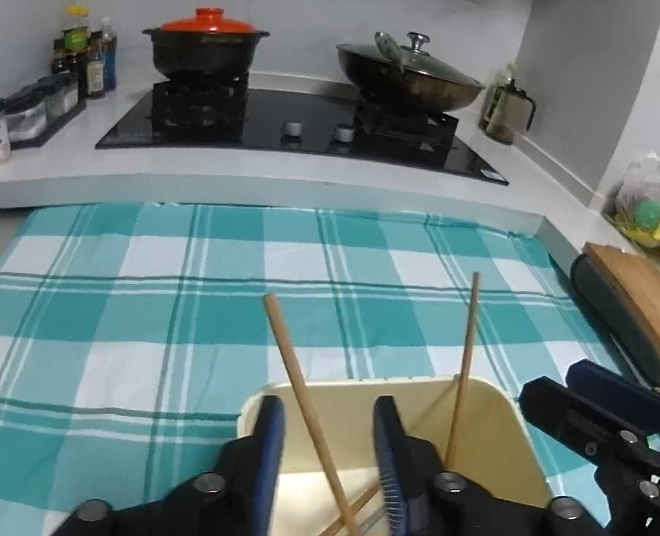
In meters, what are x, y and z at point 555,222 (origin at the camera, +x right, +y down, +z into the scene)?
(0.410, -0.091, 0.630)

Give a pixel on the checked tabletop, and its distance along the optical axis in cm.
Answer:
[106,332], 34.1 cm

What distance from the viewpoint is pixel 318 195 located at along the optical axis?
56.3cm

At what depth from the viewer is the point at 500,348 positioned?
1.401 feet

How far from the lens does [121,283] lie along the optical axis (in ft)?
1.30

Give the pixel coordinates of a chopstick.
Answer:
(310,415)

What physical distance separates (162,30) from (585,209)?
94.7 cm

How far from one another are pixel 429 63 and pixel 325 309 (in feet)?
1.84

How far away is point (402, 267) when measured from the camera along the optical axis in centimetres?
51.3

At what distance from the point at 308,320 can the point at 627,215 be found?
0.76 m

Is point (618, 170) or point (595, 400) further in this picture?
point (618, 170)

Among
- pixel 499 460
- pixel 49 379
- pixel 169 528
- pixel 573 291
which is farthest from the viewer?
pixel 573 291

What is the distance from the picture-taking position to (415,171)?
2.142 ft

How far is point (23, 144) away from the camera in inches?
20.29

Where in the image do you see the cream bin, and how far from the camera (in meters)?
(506, 415), 0.207 meters

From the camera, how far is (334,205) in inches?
22.73

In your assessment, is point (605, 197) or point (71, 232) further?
point (605, 197)

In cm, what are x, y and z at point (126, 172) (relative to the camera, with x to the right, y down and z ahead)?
(-28.4, -14.1, 48.9)

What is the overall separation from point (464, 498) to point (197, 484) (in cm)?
5.9

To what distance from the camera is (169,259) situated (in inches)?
17.31
